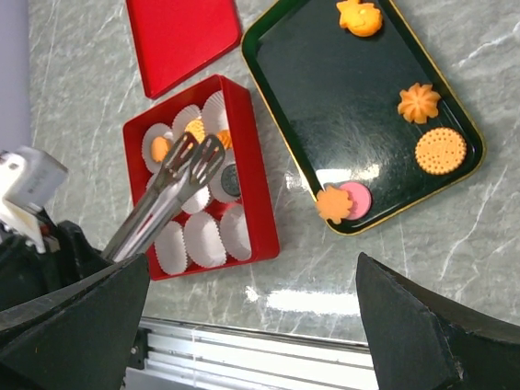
Q1. Would the orange cookie at <441, 151> be in the half of this photo touching the neighbouring image if the neighbour went on the left?
A1. no

Q2. From the camera's view, to catch the orange cookie at <441, 151> before it topples sideways into the pink cookie at <359, 193>, put the support on its left or right side?
A2. left

